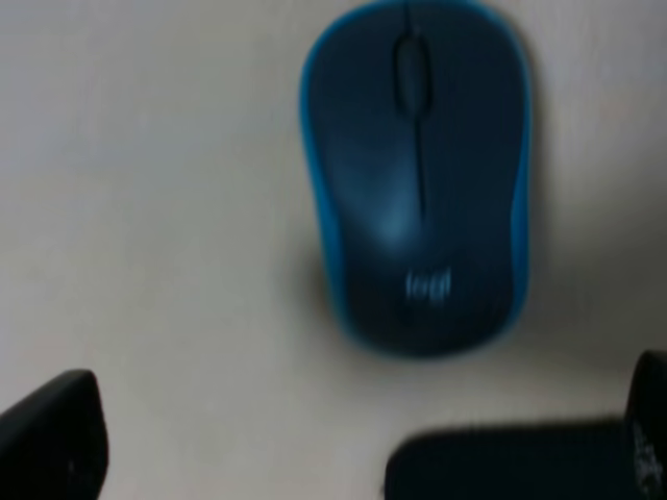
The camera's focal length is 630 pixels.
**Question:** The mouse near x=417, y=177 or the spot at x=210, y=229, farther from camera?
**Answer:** the spot at x=210, y=229

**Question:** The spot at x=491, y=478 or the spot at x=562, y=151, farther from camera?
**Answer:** the spot at x=491, y=478

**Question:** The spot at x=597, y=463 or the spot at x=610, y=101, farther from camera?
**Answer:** the spot at x=597, y=463

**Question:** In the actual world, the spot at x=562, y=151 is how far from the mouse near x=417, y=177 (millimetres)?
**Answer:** ~54 mm

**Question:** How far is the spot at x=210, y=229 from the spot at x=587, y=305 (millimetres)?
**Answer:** ~116 mm

